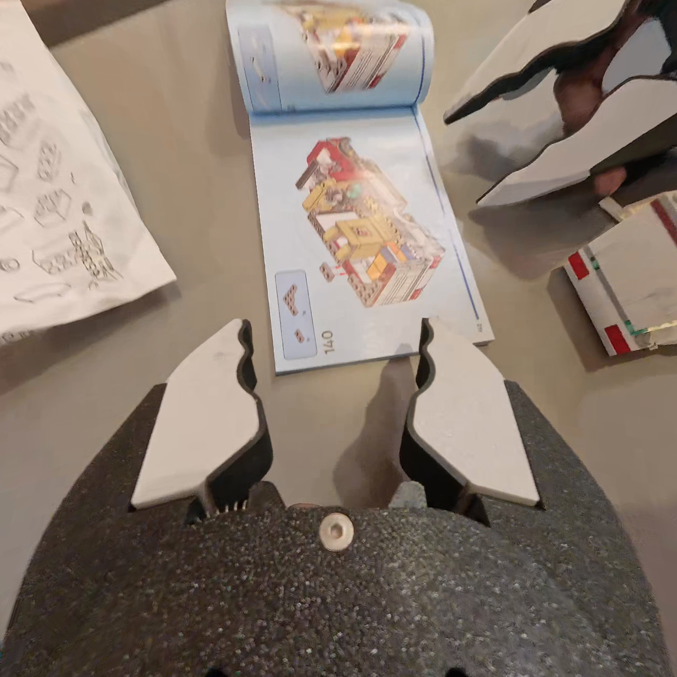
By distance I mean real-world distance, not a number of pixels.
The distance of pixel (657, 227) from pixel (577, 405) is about 0.10 meters.
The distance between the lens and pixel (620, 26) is 0.15 meters.
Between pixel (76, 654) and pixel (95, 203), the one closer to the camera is pixel (76, 654).
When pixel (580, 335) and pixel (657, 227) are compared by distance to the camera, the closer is pixel (657, 227).
